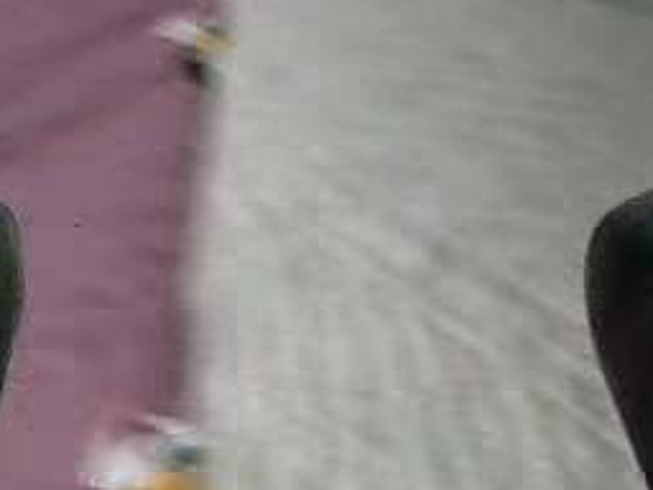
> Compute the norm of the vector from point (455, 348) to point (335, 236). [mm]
Approx. 130 millimeters
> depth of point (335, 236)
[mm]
Approx. 780 millimeters
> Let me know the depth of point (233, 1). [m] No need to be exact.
Approx. 1.07 meters
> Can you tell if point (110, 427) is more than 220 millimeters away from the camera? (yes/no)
Yes
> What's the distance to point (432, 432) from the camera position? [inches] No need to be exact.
Approx. 25 inches
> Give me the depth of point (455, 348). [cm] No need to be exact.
Approx. 71 centimeters
